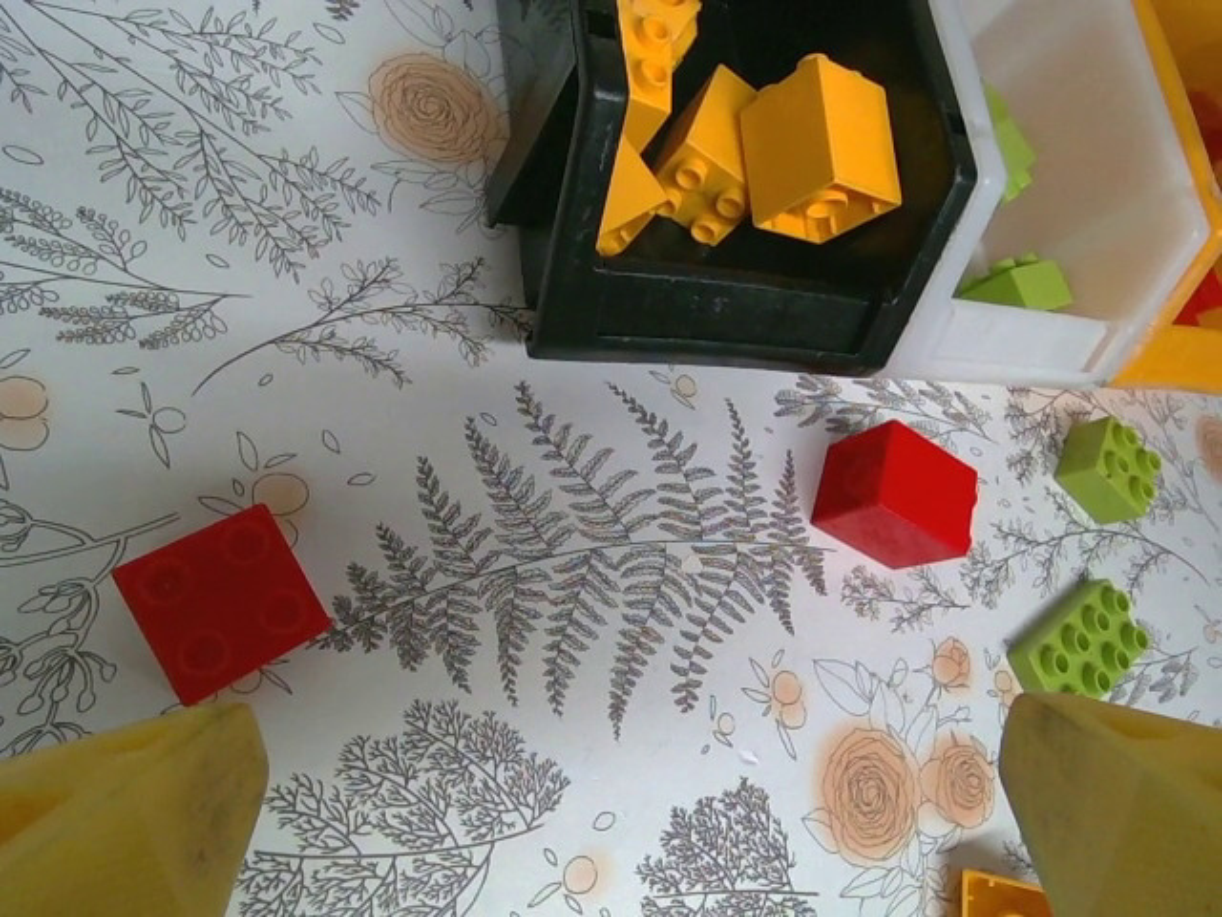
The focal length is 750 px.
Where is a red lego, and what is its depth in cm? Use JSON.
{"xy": [222, 600], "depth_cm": 15.1}
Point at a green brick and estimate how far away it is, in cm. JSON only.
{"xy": [1089, 640], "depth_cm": 27.5}
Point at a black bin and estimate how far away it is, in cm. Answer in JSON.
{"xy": [757, 300], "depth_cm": 21.0}
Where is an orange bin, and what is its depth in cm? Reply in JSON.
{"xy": [1180, 354], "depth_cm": 30.0}
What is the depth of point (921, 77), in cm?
21.6
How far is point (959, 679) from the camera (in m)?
0.260
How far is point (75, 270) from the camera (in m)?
0.175
